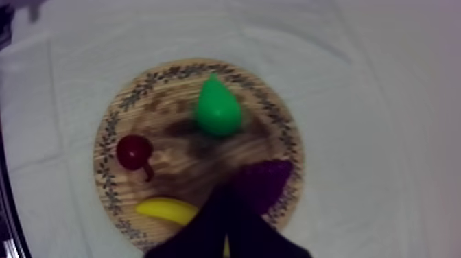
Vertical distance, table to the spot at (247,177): 3.9 cm
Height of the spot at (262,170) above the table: 3.8 cm
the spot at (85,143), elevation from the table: 0.0 cm
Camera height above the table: 37.8 cm
